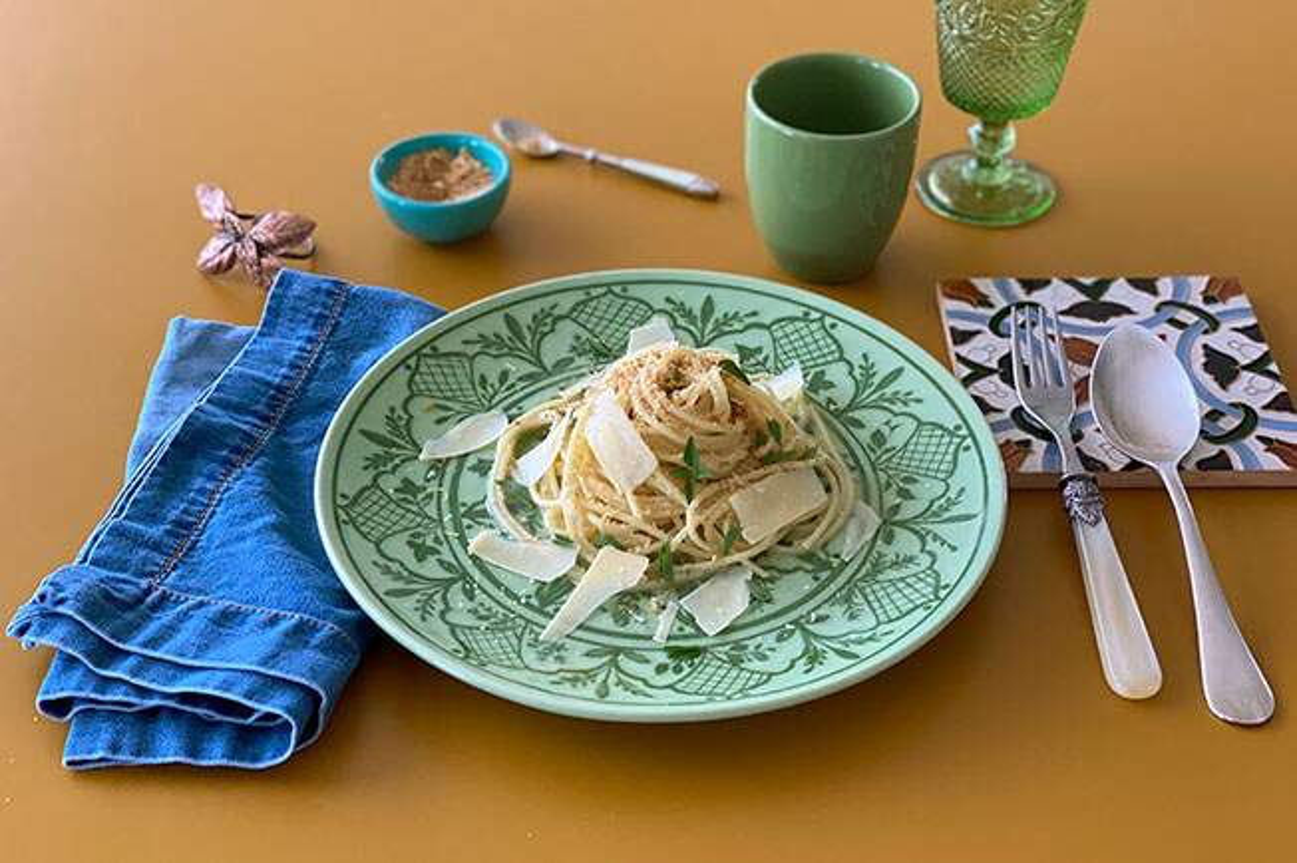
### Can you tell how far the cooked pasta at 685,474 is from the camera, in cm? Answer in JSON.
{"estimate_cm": 92.5}

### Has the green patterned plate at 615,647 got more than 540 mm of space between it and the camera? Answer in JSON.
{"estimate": true}

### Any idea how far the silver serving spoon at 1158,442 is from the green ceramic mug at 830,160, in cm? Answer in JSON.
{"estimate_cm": 19.0}

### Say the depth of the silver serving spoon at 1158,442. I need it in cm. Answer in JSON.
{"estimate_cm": 95.4}

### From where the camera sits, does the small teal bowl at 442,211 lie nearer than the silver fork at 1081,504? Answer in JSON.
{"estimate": false}

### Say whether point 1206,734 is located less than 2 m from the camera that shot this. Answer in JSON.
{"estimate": true}

